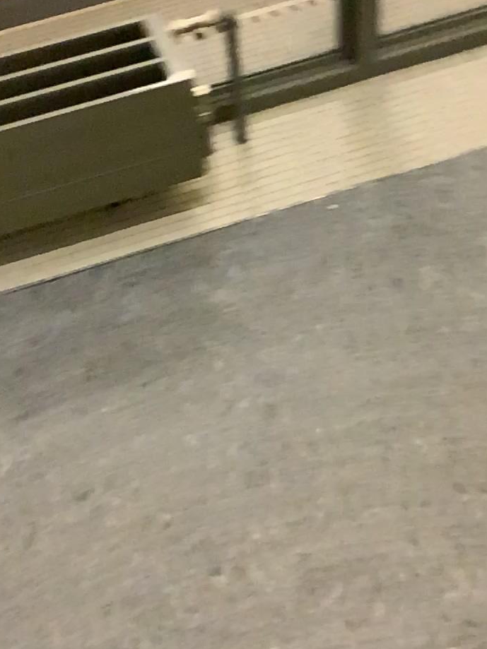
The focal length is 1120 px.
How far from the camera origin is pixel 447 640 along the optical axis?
1.41m

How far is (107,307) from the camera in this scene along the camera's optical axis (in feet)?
5.93

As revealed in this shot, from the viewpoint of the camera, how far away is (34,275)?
6.12 feet

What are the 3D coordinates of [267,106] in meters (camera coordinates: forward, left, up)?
(2.11, -0.05, 0.42)

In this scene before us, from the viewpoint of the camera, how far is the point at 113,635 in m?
1.44

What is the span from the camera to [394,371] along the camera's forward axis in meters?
1.68

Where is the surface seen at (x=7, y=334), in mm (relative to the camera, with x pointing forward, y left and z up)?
(1787, 376, -15)

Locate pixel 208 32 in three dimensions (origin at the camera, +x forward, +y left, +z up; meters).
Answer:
(2.10, 0.07, 0.56)

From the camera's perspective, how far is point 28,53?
1.90 metres

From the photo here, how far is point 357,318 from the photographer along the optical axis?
5.75ft

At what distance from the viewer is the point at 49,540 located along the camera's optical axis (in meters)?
1.54

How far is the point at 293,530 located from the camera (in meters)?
1.52

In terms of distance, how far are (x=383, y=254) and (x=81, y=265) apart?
501 millimetres
